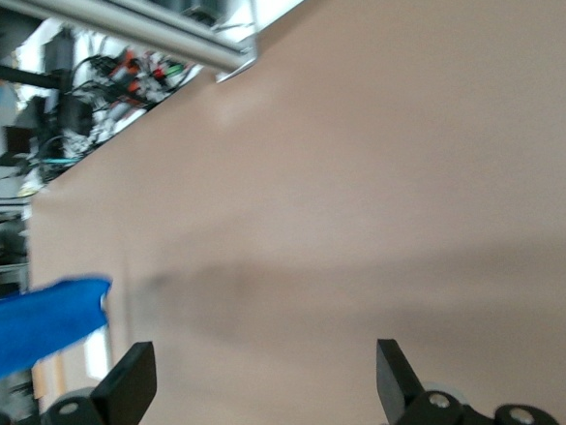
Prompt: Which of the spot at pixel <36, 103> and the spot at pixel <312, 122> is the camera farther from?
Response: spot at pixel <36, 103>

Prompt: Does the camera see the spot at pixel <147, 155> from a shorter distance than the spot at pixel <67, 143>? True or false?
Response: true

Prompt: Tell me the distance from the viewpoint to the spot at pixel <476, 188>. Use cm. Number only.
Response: 33.8

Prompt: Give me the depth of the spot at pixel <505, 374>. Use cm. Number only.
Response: 32.3

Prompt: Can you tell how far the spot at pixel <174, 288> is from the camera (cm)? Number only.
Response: 68.1

